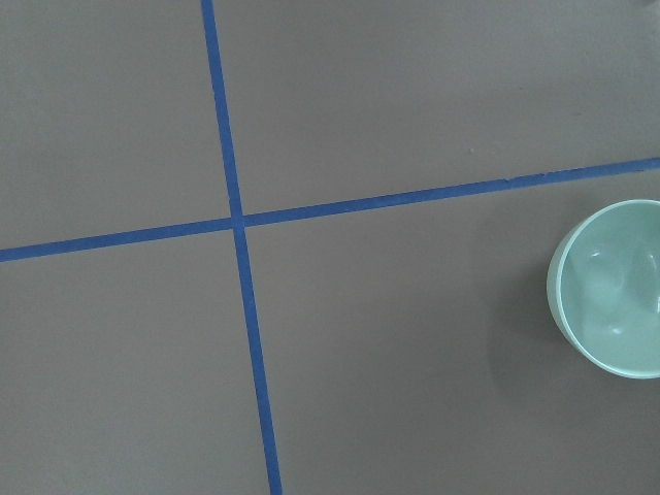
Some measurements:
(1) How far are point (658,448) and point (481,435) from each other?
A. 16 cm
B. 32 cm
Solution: A
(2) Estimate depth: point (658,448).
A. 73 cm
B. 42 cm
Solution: B
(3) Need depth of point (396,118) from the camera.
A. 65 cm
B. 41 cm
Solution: B
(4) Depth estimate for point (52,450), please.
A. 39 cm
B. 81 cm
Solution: A
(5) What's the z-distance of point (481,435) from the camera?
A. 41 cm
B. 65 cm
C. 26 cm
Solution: A
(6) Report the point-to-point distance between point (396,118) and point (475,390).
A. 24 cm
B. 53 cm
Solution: A
